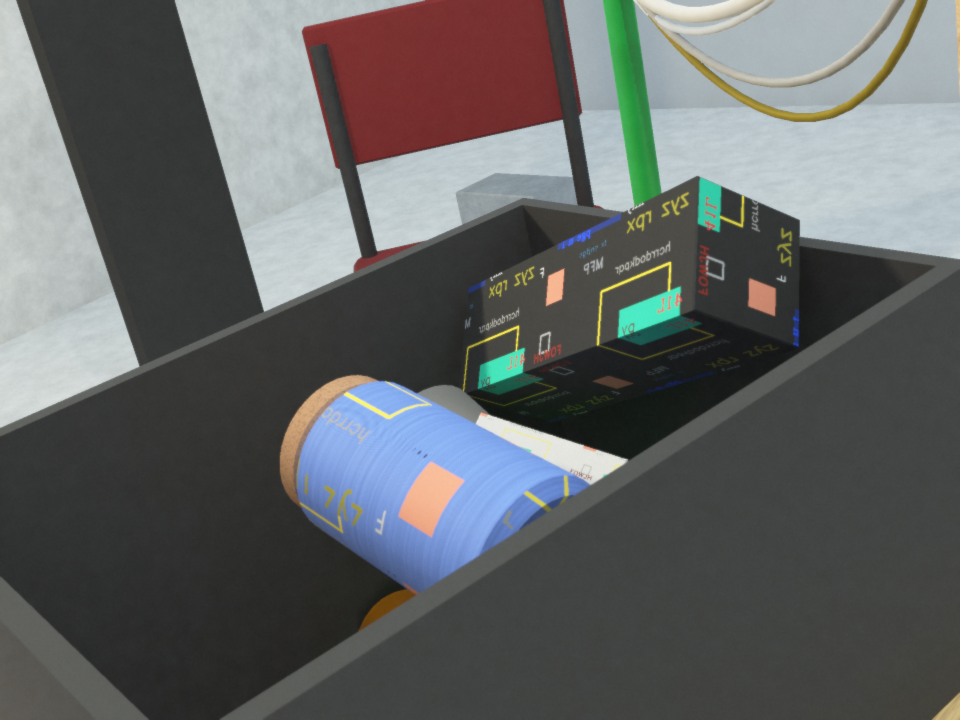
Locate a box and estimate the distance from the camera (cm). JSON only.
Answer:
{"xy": [636, 305], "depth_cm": 57.9}

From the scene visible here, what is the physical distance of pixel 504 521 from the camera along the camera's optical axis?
18.71 inches

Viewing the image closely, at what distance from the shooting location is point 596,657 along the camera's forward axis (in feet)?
1.42

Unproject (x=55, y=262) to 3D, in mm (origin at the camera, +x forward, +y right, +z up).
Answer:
(3673, -1266, 291)

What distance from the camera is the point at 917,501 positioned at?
21.65 inches

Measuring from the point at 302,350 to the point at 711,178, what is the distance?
124.27 inches

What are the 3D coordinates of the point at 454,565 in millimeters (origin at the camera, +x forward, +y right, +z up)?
(482, -10, -80)

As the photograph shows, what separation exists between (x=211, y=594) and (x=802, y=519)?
33.0 cm

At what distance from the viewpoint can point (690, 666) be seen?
0.47m

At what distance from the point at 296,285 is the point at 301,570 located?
9.453 ft

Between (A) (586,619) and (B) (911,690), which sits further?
(B) (911,690)

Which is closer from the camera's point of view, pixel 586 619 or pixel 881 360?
pixel 586 619

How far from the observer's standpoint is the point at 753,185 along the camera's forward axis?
3.54 meters

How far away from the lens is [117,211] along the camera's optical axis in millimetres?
2283

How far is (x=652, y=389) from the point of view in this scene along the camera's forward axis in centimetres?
65.6

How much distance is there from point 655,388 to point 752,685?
0.646 feet

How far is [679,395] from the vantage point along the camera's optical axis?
2.331 ft

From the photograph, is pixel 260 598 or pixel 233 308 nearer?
pixel 260 598
